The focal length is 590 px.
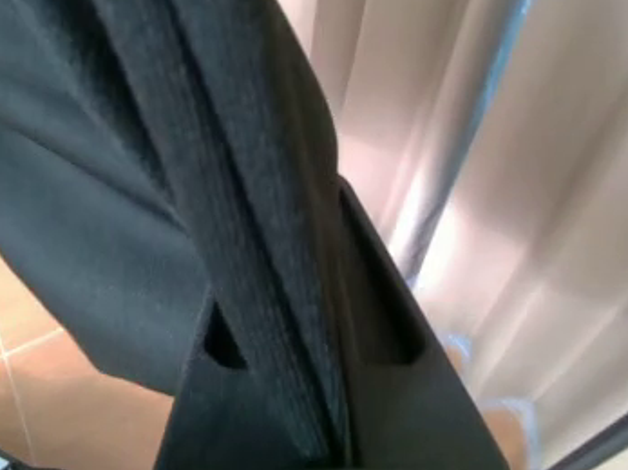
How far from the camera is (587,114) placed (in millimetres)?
737

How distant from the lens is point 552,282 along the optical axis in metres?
0.957

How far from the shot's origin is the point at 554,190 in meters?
0.857

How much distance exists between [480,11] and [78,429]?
924 millimetres

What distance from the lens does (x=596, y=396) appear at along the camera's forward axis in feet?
3.280

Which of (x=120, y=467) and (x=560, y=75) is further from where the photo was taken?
(x=120, y=467)

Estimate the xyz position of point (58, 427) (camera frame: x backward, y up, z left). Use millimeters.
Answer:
(-999, -344, 455)

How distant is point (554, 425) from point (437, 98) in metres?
0.623

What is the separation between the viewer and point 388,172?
1.141m

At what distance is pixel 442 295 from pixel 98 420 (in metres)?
0.685

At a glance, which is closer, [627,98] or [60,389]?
[627,98]

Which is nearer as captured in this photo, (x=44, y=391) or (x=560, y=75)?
(x=560, y=75)

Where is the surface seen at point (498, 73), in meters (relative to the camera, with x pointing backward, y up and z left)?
(-0.801, 0.219, -0.246)

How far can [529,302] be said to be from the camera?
1000mm

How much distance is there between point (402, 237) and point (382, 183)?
4.58 inches

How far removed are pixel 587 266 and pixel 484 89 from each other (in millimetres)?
296

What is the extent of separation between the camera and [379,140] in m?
1.113

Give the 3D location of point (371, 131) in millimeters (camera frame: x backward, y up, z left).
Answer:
(-1115, 199, -107)

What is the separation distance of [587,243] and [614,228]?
0.194 feet

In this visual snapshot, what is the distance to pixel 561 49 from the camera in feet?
2.285

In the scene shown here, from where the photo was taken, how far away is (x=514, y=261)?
1.015 m
